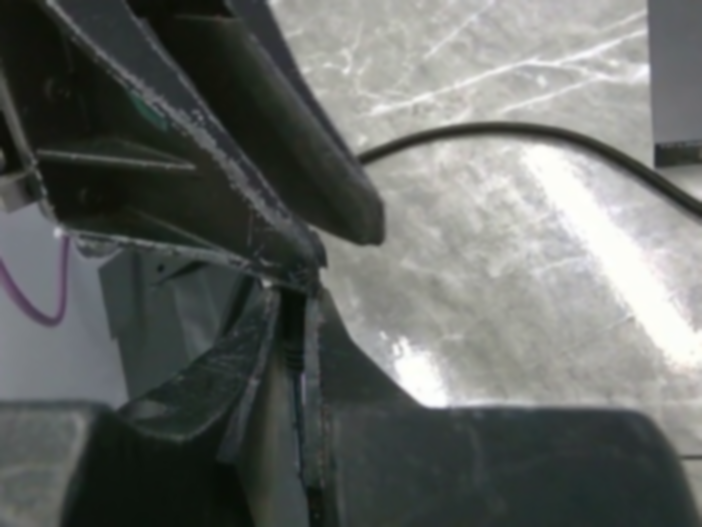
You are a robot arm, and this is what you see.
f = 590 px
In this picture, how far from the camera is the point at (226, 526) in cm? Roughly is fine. 6 cm
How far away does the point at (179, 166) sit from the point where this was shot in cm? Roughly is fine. 13 cm
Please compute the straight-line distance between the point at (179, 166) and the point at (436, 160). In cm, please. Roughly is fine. 26 cm
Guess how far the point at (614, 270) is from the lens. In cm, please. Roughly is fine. 31 cm
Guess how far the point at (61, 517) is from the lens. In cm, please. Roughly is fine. 3 cm
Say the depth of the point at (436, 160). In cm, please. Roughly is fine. 37 cm
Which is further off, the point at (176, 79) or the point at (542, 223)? The point at (542, 223)
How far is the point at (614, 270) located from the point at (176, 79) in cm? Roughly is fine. 25 cm
